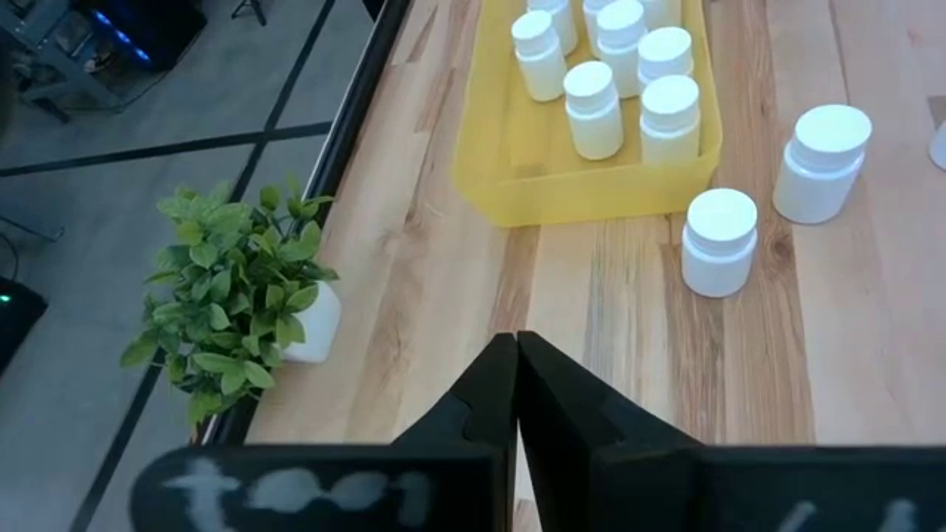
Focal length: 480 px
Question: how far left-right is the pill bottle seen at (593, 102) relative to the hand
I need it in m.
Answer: right by 0.073

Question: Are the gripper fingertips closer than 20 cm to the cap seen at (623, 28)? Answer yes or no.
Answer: No.

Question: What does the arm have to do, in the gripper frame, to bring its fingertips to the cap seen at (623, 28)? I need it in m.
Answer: right by 0.099, then up by 0.105, then forward by 0.305

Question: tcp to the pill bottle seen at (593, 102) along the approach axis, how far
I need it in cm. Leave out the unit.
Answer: 26.9

